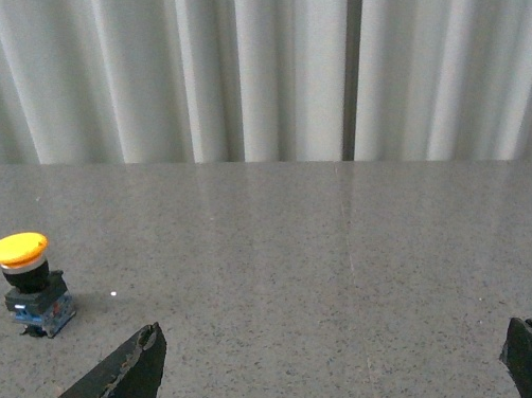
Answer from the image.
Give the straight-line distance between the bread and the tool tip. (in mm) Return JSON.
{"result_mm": null}

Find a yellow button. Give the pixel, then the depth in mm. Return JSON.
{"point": [28, 281], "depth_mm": 313}

